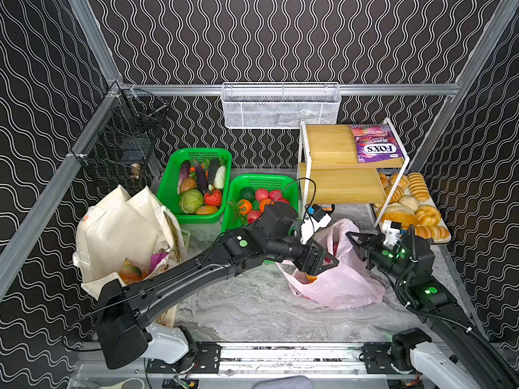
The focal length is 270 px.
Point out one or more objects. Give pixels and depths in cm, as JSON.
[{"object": "brown mango", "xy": [202, 209], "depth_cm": 100.9}, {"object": "white wooden two-tier shelf", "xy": [339, 164], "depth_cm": 78.7}, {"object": "purple eggplant", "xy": [201, 179], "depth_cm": 113.7}, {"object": "green cabbage", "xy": [190, 199], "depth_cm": 100.8}, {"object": "purple Fox's berries candy bag", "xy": [374, 142], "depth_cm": 80.2}, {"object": "red tomato", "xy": [213, 197], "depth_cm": 104.8}]
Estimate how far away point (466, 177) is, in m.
0.917
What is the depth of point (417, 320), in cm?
83.7
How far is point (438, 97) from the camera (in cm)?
99.3
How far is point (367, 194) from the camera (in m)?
0.933
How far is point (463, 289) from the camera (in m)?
0.941
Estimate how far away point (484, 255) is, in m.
0.836
